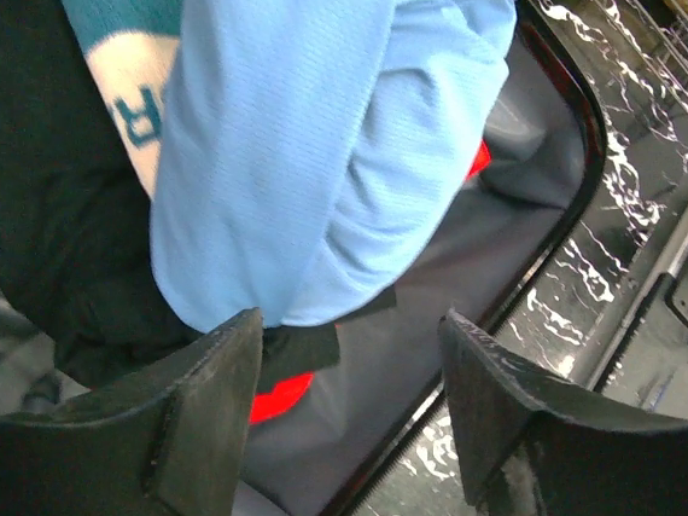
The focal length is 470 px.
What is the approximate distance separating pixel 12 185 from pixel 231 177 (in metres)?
0.162

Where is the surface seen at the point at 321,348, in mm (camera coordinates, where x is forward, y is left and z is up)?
(297, 14, -57)

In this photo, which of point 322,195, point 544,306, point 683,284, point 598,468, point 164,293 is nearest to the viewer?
point 598,468

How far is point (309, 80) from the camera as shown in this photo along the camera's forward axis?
0.552ft

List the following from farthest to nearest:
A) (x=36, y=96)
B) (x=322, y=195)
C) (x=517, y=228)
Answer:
(x=517, y=228) → (x=36, y=96) → (x=322, y=195)

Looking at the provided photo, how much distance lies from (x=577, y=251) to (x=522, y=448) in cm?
43.9

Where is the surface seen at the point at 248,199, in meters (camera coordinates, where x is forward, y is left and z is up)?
(0.188, 0.038, 0.023)

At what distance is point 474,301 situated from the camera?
1.005 feet

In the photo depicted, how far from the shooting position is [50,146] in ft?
0.857

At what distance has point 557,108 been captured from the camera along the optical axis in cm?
34.5

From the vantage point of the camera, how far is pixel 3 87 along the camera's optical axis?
0.844ft

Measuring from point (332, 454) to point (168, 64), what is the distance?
23.2cm

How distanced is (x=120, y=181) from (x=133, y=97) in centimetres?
5.7

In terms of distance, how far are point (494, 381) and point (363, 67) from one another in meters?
0.122

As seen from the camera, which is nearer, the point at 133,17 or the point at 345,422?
the point at 133,17

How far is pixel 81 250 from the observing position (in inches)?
10.42

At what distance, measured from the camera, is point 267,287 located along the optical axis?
0.687 feet

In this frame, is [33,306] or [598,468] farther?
[33,306]

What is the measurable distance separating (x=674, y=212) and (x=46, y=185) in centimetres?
59.2

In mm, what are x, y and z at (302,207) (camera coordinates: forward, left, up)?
(187, 16, 20)

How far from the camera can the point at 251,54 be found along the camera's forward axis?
16.4cm

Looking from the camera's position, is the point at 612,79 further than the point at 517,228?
Yes

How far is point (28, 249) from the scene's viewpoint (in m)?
0.270
